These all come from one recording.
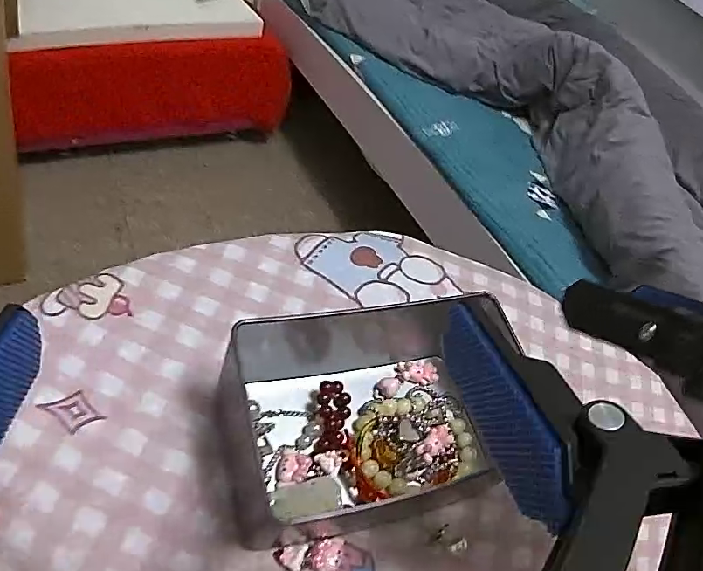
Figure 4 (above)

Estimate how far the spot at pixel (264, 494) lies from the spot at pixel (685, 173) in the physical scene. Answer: 123.1 centimetres
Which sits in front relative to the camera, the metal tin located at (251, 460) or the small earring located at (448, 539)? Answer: the metal tin
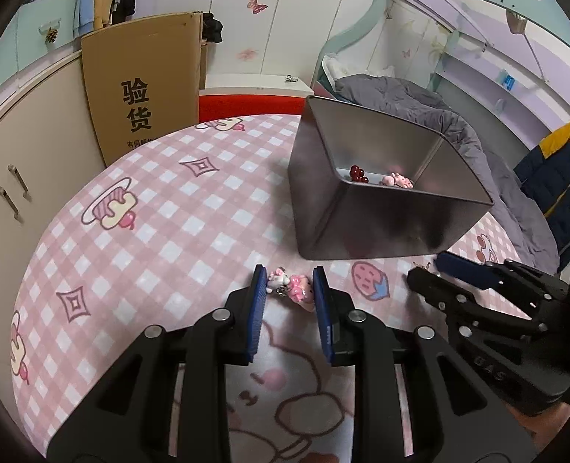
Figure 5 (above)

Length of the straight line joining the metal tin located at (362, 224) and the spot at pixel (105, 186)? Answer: 19.3 centimetres
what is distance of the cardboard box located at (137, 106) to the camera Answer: 60.9 centimetres
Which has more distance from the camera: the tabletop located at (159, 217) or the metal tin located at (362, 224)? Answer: the tabletop
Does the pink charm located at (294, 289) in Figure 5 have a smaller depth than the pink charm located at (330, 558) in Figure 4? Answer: yes
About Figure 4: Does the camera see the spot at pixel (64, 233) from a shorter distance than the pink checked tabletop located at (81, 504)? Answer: no
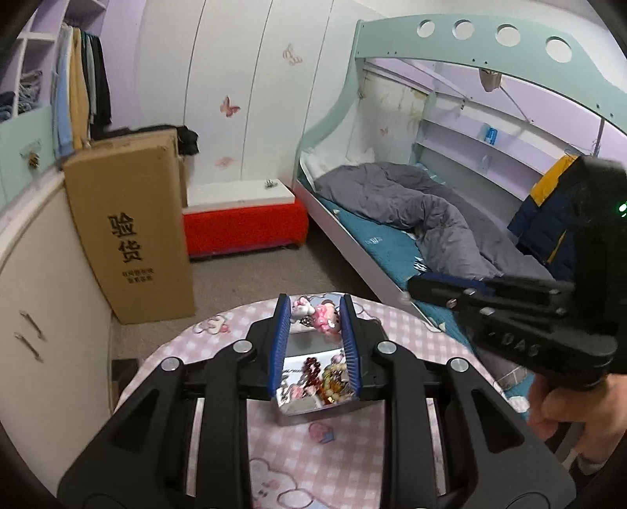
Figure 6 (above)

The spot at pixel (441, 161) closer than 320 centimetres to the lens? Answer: yes
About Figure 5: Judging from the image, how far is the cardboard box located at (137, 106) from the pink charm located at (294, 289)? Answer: 87.4 centimetres
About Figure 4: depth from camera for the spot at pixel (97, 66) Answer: 106.6 centimetres
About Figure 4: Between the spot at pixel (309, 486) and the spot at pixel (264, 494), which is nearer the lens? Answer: the spot at pixel (264, 494)
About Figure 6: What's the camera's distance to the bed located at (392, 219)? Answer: 121.2 centimetres
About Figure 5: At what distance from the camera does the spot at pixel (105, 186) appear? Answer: 14.3 centimetres
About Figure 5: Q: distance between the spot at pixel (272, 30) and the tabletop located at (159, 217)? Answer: 147.9 centimetres
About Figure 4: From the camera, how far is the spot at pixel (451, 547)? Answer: 26.1 centimetres
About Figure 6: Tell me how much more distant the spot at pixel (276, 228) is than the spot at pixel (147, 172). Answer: 81.7 centimetres
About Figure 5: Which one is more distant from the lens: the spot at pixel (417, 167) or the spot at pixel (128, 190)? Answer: the spot at pixel (417, 167)
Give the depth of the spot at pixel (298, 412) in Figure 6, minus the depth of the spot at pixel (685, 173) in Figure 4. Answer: -88.8 centimetres
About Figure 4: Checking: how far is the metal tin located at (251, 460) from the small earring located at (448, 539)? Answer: 12.6 centimetres
